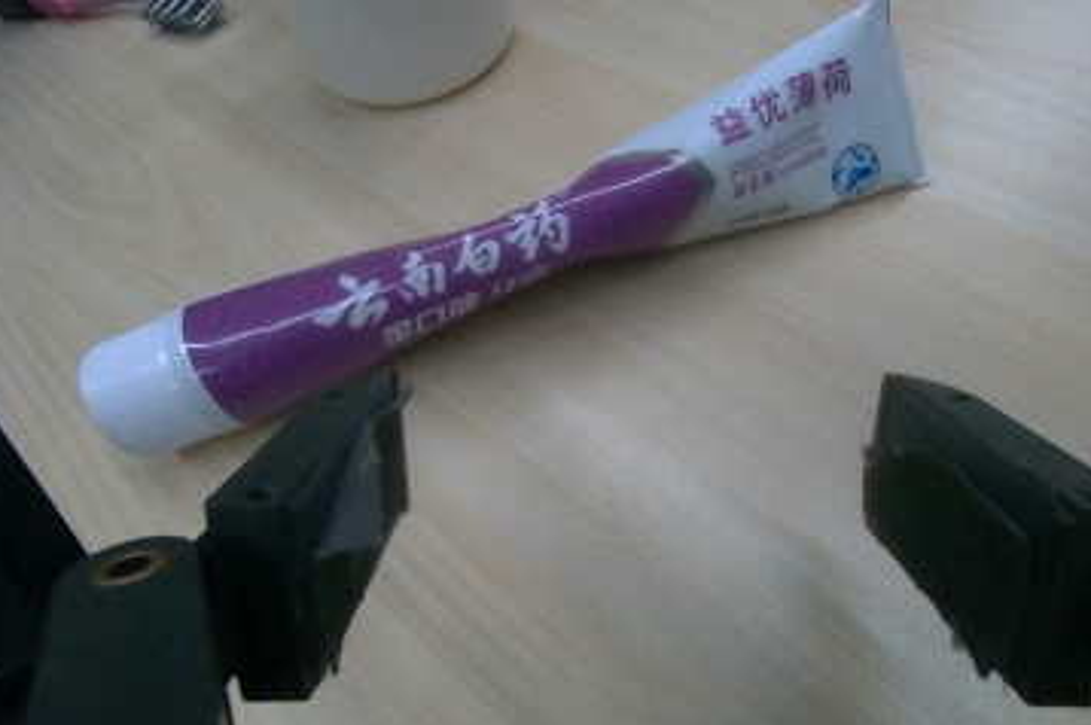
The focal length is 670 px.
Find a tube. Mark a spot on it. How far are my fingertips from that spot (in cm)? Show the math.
Where the fingertips would meet: at (627, 404), depth ≈ 11.2 cm
Tube: at (510, 266), depth ≈ 13.7 cm
Ahead = object depth − fingertip depth = 13.7 − 11.2 = 2.5 cm
Right of the fingertips ≈ -2.2 cm
Down from the fingertips ≈ -2.7 cm
Distance = √(ahead² + right² + down²) = √(2.5² + (-2.2)² + (-2.7)²) = 4.3 cm
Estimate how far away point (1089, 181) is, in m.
0.16
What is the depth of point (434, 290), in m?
0.14
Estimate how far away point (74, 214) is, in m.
0.20
